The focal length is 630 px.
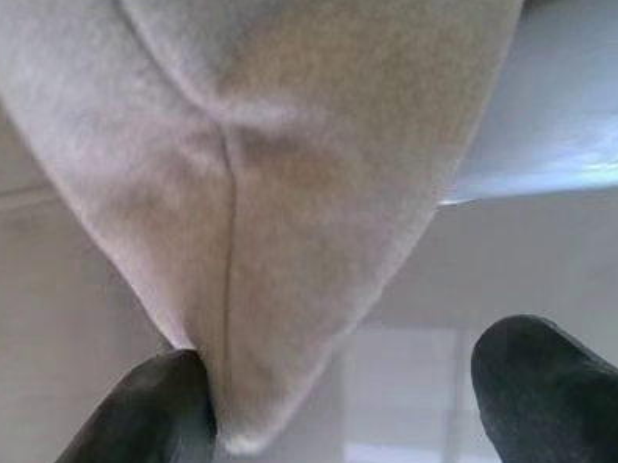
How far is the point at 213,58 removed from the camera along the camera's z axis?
0.248ft

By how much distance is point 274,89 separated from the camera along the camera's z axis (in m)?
0.074

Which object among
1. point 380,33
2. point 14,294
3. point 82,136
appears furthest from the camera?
point 14,294

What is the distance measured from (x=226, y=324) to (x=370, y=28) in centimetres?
4.3

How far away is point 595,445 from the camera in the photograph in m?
0.068

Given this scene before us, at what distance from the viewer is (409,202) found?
0.268ft

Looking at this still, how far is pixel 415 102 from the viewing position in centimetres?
7.6

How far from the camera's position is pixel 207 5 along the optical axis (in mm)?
72

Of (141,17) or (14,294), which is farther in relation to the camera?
(14,294)

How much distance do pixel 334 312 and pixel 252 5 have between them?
4.1 cm

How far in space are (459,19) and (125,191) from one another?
0.052 meters

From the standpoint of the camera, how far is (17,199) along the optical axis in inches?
9.76

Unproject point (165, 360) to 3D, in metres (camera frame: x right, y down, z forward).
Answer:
(-0.019, 0.017, 0.080)

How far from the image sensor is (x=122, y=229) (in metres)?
0.097

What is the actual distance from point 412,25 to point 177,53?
0.027 meters

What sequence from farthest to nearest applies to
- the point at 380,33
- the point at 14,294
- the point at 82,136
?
the point at 14,294, the point at 82,136, the point at 380,33

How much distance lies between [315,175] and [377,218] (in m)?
0.010

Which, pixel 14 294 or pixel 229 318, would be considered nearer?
pixel 229 318

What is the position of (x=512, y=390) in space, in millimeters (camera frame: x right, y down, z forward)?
(28, 22, 87)

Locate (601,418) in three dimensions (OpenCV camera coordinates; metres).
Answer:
(0.033, 0.021, 0.070)

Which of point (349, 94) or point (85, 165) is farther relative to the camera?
point (85, 165)

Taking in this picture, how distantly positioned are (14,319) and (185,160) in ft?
0.702

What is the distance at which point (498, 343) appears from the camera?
0.091 meters
